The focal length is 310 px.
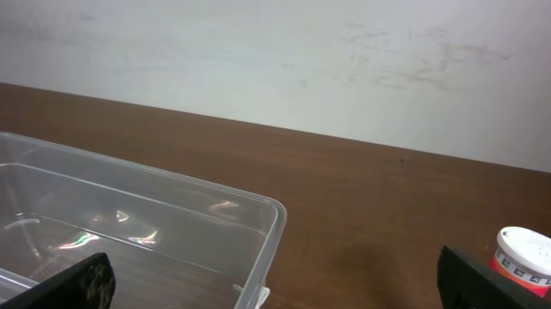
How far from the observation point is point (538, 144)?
0.56 m

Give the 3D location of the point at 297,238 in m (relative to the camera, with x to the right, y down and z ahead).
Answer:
(0.025, 0.097, 0.365)

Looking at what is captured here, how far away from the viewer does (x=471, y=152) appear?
59.0 centimetres

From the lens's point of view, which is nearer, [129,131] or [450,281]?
[450,281]

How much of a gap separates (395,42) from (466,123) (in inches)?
7.64

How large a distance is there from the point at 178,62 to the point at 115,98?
0.19 m

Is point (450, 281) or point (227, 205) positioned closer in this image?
point (450, 281)

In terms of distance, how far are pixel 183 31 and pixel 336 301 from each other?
53.7 cm

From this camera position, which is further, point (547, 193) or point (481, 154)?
point (481, 154)

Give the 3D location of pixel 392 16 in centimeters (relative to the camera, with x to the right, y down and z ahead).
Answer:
(19.1, -22.5, 51.7)

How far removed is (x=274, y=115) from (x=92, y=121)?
355 mm

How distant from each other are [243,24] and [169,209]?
0.41m

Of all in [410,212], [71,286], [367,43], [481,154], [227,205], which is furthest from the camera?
[481,154]

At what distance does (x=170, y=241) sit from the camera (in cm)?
30.7

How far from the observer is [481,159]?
0.59 metres

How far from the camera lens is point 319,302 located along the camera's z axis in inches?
11.42

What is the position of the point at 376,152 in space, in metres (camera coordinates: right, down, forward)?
(0.185, -0.004, 0.583)

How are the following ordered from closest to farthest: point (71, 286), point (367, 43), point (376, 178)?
point (71, 286), point (376, 178), point (367, 43)

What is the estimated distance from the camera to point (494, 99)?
1.780 feet

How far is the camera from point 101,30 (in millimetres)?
627

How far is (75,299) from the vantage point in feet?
0.25

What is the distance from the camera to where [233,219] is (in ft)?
0.88

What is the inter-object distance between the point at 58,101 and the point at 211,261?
592 mm
